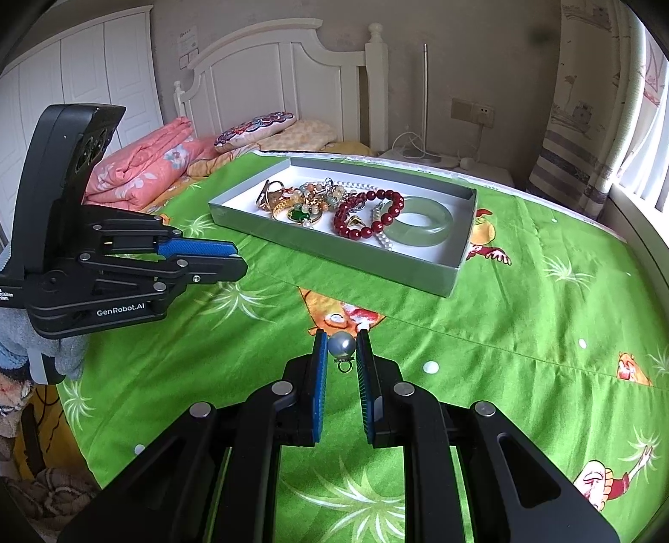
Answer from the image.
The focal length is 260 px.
the jewelry box at (337, 257) to pixel (155, 194) dist: 107.4 cm
proximity winner pixel (341, 302) vs pixel (323, 182): Pixel (341, 302)
distance from camera to the jewelry box at (337, 257): 23.1 cm
estimated depth of pixel (547, 348): 14.5 cm
pixel (196, 226) vs pixel (155, 194) farther: Pixel (155, 194)
3D distance between pixel (547, 348) and pixel (346, 443): 16.3 cm
pixel (160, 98) distance from lens: 149.6 cm
